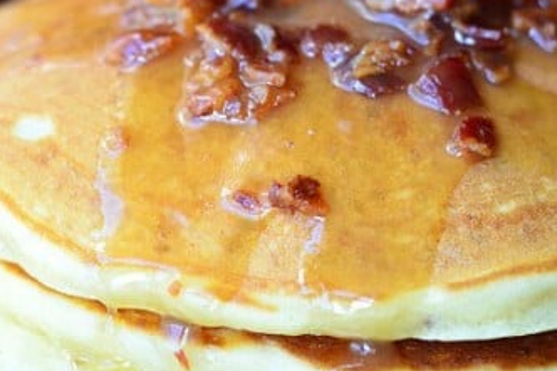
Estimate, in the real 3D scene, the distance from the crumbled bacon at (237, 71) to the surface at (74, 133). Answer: 3.1 cm
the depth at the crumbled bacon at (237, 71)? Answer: 37.7 cm
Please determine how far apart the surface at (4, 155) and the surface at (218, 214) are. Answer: 4.4 cm
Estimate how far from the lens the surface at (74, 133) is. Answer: 37.9 cm
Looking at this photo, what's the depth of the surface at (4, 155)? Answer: 37.9 cm
